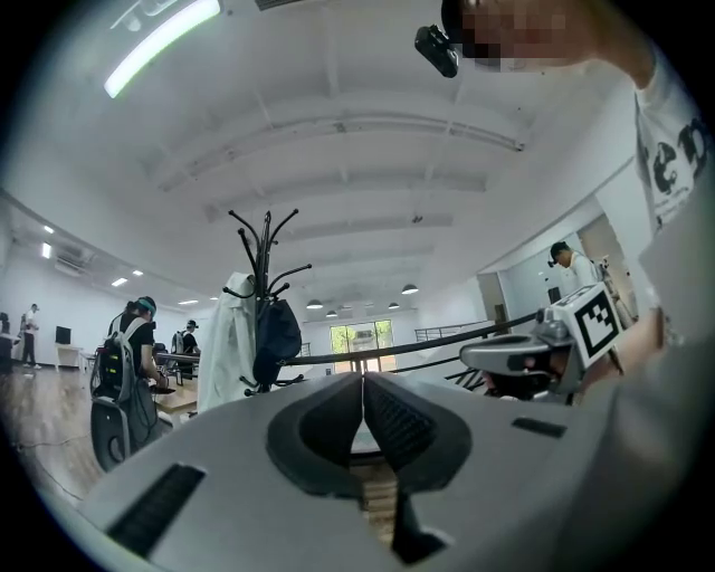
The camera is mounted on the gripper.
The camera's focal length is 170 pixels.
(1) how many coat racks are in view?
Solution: One
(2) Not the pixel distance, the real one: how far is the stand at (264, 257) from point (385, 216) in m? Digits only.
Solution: 3.62
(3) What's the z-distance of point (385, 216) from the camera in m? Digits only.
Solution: 3.73
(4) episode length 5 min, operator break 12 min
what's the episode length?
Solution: 5 min
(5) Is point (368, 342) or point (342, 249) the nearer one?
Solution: point (342, 249)
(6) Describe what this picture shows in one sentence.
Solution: A fisheye view over a gripper in a large white room, with a black coat rack holding garments, several people working in the background, and a person wearing a head-mounted device leaning in at upper right.
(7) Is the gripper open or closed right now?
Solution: Closed, or very nearly
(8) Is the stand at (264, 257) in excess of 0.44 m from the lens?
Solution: Yes
